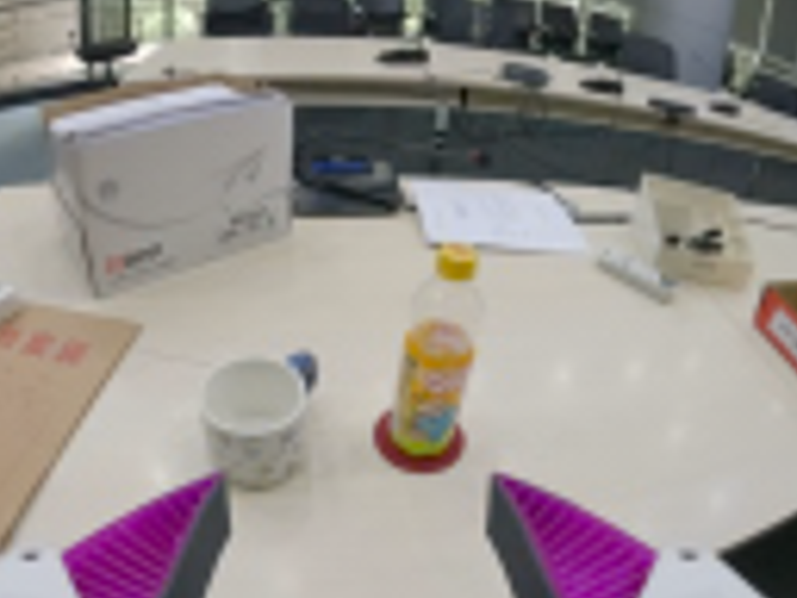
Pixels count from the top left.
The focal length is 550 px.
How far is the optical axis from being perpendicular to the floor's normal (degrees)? 35
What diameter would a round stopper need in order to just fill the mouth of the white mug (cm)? 8.9
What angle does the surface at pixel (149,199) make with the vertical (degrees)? 2
